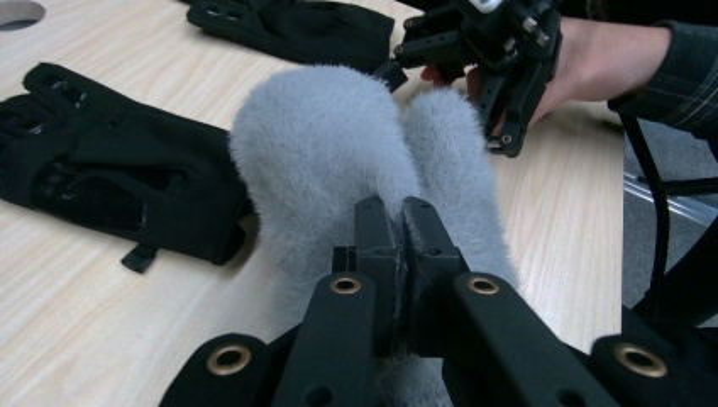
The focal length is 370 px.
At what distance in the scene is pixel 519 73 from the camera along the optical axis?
23.5cm

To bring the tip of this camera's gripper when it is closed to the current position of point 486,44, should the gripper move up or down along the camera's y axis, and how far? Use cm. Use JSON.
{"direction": "up", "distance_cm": 10.6}

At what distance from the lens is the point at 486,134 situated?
0.250 meters

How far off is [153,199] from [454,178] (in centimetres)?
16.4

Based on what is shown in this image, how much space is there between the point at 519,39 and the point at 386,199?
0.167 metres

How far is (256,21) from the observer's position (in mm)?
325

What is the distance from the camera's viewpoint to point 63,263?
0.643 ft

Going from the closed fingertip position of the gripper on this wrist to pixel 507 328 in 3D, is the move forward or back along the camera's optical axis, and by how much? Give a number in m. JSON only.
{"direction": "back", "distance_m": 0.053}

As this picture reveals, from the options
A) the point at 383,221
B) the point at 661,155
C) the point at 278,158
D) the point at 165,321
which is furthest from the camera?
the point at 661,155

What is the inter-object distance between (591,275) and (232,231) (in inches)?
9.16

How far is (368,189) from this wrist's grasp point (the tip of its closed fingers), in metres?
0.015

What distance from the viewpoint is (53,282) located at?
0.190 m

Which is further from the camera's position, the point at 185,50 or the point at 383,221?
the point at 185,50

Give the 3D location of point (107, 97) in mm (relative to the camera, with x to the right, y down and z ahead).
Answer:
(-169, -71, 246)

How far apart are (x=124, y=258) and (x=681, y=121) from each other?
1.308ft

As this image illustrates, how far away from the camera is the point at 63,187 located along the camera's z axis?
203 mm

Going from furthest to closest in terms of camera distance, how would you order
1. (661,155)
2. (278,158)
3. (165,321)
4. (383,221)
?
(661,155), (165,321), (278,158), (383,221)

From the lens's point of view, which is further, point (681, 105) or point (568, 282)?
point (681, 105)

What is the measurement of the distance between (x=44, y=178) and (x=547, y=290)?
30.6cm

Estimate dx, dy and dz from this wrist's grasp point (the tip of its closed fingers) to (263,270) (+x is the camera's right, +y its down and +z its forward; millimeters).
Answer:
(-65, 32, 99)

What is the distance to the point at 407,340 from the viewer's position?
0.087m

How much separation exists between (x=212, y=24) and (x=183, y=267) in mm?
220

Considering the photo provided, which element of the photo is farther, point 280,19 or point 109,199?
point 280,19

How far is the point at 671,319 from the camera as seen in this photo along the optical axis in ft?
1.438

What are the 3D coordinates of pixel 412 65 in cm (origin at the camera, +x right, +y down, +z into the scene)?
(4.1, -10.3, 27.4)

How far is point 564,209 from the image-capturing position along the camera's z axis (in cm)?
27.2

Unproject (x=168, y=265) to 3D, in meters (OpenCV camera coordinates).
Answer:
(-0.106, 0.035, 0.204)
